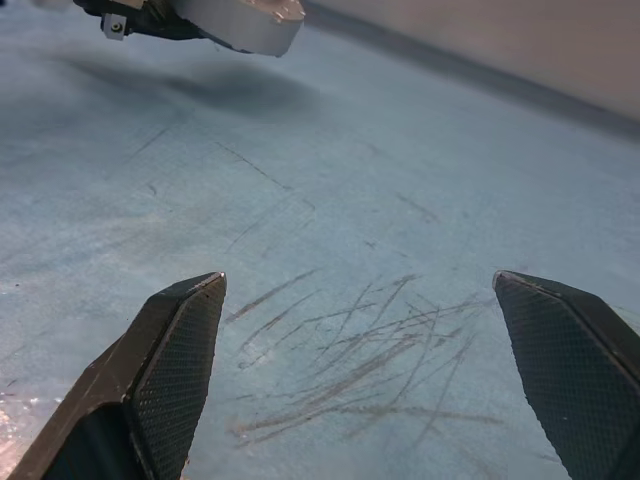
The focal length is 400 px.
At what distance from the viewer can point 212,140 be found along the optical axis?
0.242 m

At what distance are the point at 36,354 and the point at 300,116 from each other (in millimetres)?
228

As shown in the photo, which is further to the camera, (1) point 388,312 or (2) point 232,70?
(2) point 232,70

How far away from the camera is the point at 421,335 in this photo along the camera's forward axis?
157 millimetres

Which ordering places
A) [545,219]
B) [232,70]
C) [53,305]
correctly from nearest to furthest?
[53,305], [545,219], [232,70]

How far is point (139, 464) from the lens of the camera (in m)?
0.061

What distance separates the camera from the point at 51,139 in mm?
206

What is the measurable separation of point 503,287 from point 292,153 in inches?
7.06

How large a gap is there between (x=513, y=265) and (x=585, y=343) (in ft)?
0.491

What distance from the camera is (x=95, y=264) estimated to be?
15.4 centimetres

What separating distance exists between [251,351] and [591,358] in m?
0.102

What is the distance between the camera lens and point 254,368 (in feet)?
0.439

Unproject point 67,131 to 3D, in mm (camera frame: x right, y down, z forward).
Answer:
(-137, -61, 215)

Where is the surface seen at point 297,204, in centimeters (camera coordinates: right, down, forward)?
(-1.0, -2.0, 21.1)

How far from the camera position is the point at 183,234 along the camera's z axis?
17.7 centimetres

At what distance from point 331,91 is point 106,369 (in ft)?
1.073

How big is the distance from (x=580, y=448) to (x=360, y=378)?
0.252 feet

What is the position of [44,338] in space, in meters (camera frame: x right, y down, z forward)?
(-0.089, 0.032, 0.128)

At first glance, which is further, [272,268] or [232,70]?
[232,70]

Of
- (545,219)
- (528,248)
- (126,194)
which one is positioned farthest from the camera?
(545,219)

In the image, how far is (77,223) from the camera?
168mm

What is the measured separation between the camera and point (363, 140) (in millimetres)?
287
